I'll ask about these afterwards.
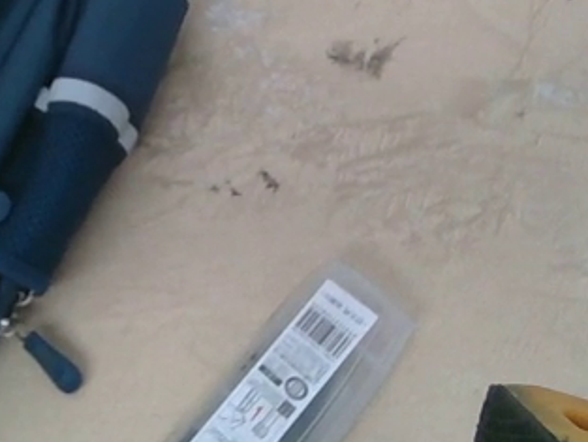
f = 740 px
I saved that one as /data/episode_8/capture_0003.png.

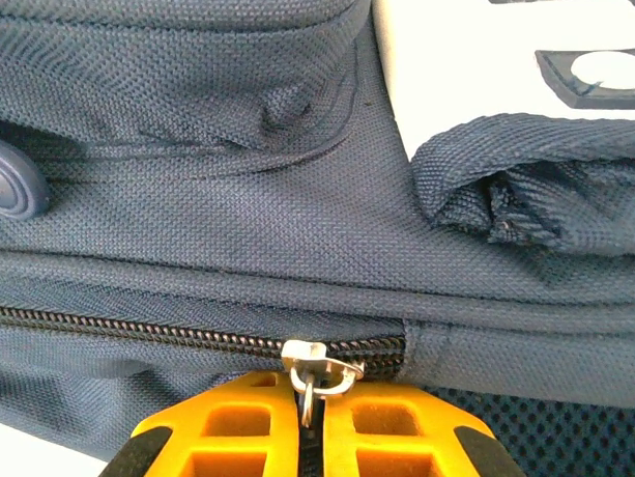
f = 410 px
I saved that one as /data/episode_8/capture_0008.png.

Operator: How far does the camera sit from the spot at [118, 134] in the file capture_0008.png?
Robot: around 70 mm
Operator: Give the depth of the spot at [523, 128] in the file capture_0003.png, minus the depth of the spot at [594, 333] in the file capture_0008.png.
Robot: 246 mm
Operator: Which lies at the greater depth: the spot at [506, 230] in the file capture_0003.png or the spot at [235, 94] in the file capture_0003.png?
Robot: the spot at [235, 94] in the file capture_0003.png
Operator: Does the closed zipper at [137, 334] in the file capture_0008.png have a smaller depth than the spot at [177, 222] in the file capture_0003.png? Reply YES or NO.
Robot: YES
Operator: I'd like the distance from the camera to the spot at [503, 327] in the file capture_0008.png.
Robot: around 73 mm
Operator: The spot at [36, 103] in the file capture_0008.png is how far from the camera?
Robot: around 66 mm
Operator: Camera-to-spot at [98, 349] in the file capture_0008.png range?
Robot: around 81 mm
